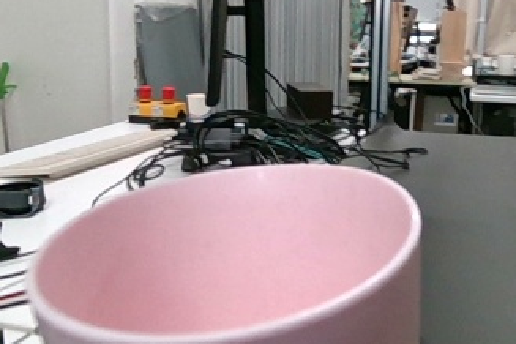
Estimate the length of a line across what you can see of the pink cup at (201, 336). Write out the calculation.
Physical size ≈ 6.1 cm
Opposite edges: (43, 336), (418, 336)
Apparent size = 418 − 43 = 375 px
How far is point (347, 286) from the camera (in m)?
0.139
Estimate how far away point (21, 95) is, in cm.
262.0
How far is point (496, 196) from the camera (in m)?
1.028
